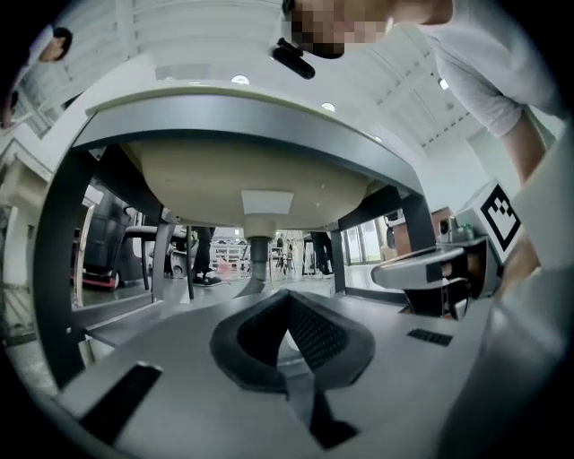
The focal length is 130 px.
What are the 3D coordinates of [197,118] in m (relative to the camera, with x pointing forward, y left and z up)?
(0.110, 0.099, 0.122)

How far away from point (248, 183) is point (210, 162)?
66mm

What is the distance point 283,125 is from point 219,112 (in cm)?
8.0

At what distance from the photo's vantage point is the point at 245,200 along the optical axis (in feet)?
0.752

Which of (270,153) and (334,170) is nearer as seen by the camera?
(270,153)

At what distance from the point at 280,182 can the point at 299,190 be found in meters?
0.039

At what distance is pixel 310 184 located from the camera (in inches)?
9.14

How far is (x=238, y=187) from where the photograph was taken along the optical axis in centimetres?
21.0

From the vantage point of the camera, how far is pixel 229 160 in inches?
6.78

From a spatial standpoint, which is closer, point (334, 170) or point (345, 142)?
point (345, 142)

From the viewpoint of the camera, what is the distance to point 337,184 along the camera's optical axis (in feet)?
0.804

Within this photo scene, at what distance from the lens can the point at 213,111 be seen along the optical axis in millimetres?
117

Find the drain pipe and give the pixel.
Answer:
(258, 259)

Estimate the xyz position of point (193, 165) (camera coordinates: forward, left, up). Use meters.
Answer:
(0.164, 0.135, 0.091)

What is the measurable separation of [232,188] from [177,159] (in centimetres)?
9.7

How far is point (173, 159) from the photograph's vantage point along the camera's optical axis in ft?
0.490

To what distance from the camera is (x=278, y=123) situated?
14.4 centimetres

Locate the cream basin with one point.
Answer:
(242, 179)
